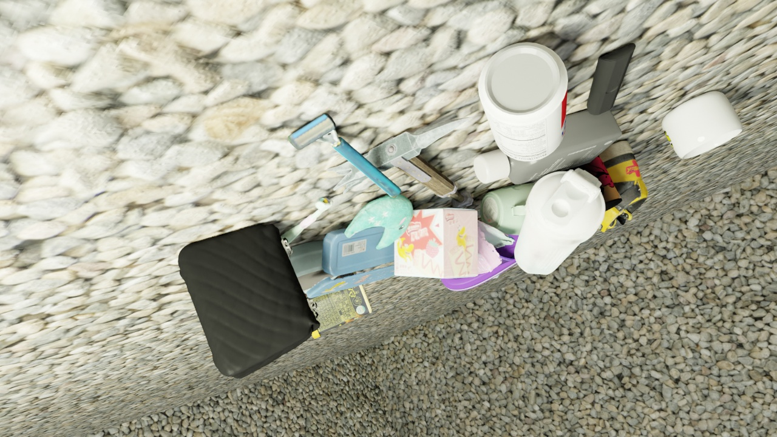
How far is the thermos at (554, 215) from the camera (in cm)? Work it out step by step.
Edge pixels: (552, 172), (551, 272)
Actual size parallel to the image plane ≈ 13.8 cm
Apparent size = √((552 - 551)² + (272 - 172)²) = 100 px
Focal length ≈ 560 px
Distance from the camera = focal length × actual size / apparent size = 560 × 13.8 / 100 = 77.3 cm
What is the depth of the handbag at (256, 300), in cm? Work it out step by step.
Edge pixels: (217, 235), (271, 362)
Actual size parallel to the image plane ≈ 16.0 cm
Apparent size = √((271 - 217)² + (362 - 235)²) = 138 px
Distance from the camera = focal length × actual size / apparent size = 560 × 16.0 / 138 = 64.9 cm
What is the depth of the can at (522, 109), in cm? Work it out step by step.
Edge pixels: (525, 42), (525, 162)
Actual size parallel to the image plane ≈ 10.8 cm
Apparent size = 162 - 42 = 120 px
Distance from the camera = focal length × actual size / apparent size = 560 × 10.8 / 120 = 50.4 cm
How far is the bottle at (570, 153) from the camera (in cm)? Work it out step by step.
Edge pixels: (479, 180), (615, 119)
Actual size parallel to the image plane ≈ 18.6 cm
Apparent size = √((615 - 479)² + (180 - 119)²) = 149 px
Distance from the camera = focal length × actual size / apparent size = 560 × 18.6 / 149 = 69.9 cm
